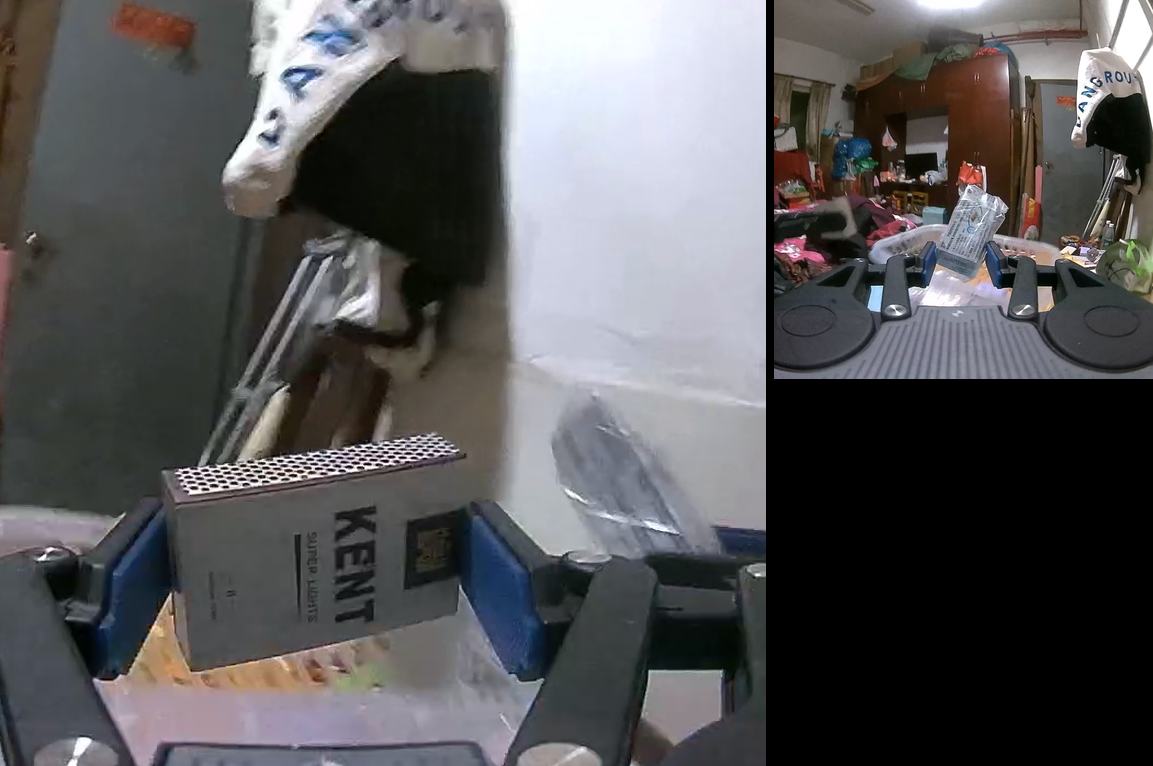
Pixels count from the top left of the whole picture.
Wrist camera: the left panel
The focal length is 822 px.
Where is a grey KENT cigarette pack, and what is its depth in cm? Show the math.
Location: (316, 559)
Opposite edges: (171, 570), (464, 532)
Apparent size = √((464 − 171)² + (570 − 532)²) = 295 px
Real size ≈ 5.2 cm
Depth = focal length × real size ÷ apparent size = 822 × 5.2 ÷ 295 = 14.5 cm
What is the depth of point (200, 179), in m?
2.676
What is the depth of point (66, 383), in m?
2.545
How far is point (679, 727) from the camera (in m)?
0.842
